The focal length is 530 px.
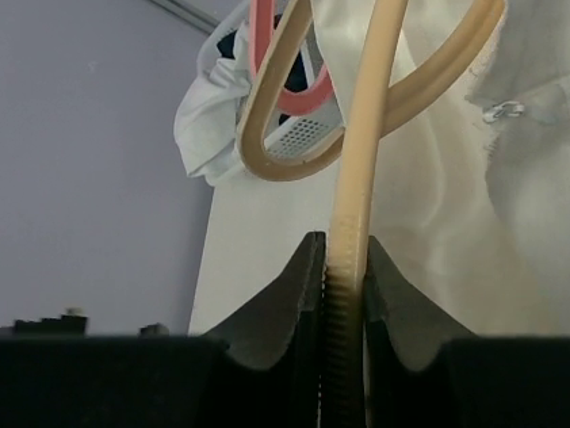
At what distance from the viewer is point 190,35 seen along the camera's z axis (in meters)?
1.106

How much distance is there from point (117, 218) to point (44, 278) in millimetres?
151

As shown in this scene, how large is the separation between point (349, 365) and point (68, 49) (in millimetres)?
963

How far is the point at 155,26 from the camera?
41.34 inches

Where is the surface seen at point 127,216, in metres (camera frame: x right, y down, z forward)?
(-0.276, 0.002, 0.982)

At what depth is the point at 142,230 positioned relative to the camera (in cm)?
100.0

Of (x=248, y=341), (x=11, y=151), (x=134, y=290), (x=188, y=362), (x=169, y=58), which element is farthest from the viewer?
(x=169, y=58)

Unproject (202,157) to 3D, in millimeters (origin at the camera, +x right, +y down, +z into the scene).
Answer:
(-135, -94, 896)

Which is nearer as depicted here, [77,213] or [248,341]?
[248,341]

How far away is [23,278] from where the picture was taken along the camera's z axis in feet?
2.826

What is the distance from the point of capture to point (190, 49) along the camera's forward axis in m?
1.103

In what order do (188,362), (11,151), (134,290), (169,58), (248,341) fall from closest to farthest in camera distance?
(188,362), (248,341), (11,151), (134,290), (169,58)

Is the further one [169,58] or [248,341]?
[169,58]

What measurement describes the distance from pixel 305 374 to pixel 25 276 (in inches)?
34.69

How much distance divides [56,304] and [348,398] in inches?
34.45

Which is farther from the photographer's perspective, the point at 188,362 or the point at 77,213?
the point at 77,213

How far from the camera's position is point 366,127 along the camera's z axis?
0.113 m

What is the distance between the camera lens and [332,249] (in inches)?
4.55

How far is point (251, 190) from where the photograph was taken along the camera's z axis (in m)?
0.981

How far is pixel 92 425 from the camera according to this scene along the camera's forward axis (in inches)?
1.30

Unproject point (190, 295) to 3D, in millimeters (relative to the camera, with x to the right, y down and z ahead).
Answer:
(-178, 155, 1054)
